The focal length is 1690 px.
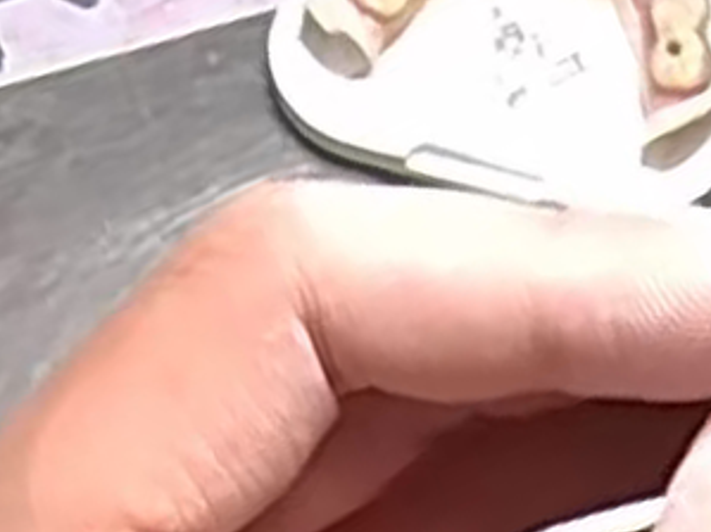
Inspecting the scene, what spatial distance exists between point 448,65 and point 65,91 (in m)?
0.070

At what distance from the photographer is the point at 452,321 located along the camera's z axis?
12.7cm

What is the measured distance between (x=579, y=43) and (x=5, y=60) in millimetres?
105

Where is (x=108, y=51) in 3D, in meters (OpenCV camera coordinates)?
(-0.046, -0.040, 0.311)

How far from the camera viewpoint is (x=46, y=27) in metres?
0.312

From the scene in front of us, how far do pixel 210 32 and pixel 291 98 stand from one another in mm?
26

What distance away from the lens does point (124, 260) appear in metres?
0.290

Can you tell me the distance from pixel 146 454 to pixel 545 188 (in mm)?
175

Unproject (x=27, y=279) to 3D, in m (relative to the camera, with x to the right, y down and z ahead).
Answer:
(-0.056, 0.002, 0.288)

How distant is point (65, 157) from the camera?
11.81 inches

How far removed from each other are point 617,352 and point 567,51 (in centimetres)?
17.7

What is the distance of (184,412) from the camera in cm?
12.5

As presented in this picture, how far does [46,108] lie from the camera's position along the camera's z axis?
0.305m

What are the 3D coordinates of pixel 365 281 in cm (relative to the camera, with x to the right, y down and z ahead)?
(0.1, 0.1, 12.7)

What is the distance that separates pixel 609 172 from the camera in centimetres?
29.1

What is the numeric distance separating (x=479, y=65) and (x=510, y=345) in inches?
6.92

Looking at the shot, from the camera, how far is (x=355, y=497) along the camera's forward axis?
14.8 centimetres

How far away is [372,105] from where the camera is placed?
0.294 meters
